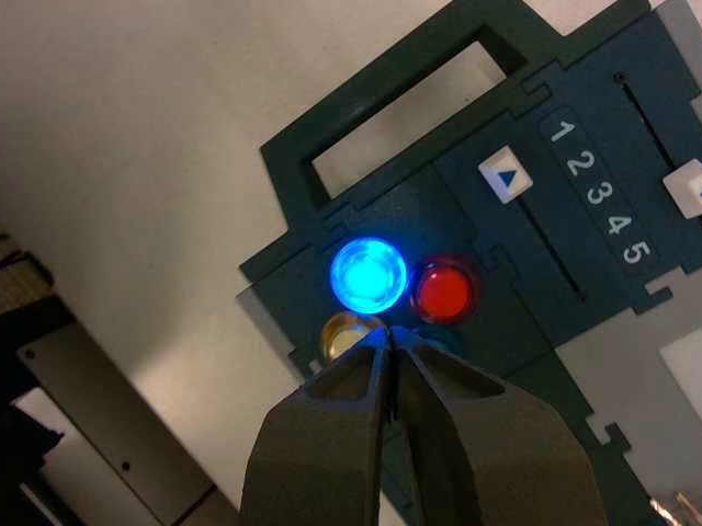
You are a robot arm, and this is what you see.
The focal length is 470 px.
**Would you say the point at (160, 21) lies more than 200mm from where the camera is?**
Yes.

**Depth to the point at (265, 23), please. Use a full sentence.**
The point at (265, 23) is at a depth of 272mm.

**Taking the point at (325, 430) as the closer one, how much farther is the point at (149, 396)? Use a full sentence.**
Taking the point at (325, 430) as the reference, the point at (149, 396) is farther away by 266mm.

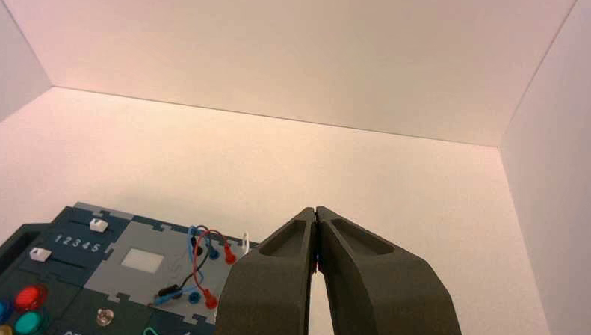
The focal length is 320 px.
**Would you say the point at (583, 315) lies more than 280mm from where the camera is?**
Yes.

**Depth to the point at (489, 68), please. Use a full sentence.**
The point at (489, 68) is at a depth of 551mm.

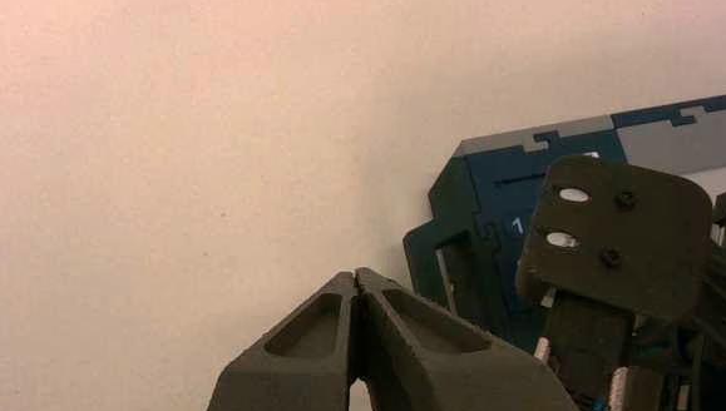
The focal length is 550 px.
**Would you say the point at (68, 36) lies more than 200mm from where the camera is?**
Yes.

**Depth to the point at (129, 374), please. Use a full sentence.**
The point at (129, 374) is at a depth of 373mm.

